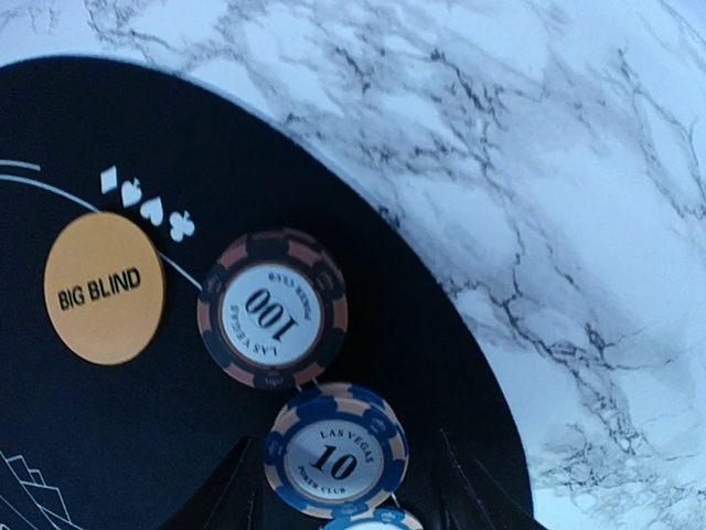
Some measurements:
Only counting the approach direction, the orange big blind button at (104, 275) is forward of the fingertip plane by 0.030 metres.
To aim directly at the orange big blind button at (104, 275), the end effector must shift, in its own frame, up.
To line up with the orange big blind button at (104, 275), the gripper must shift left.
